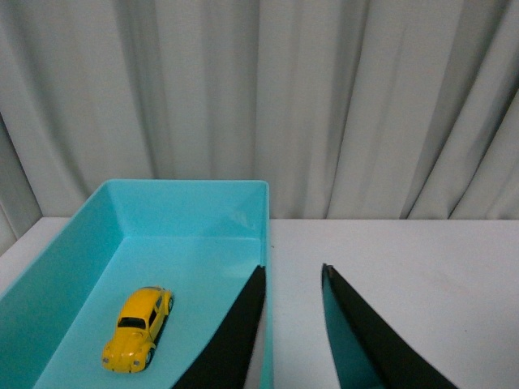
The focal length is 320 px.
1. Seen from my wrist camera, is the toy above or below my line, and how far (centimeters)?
21.5 centimetres down in the tool frame.
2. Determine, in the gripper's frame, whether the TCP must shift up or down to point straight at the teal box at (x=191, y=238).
Go down.
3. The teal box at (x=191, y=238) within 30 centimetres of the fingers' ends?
No.
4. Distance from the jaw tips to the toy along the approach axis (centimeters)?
The toy is 11.8 centimetres ahead.
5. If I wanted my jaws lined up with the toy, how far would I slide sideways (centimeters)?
Roughly 13.5 centimetres to the left.
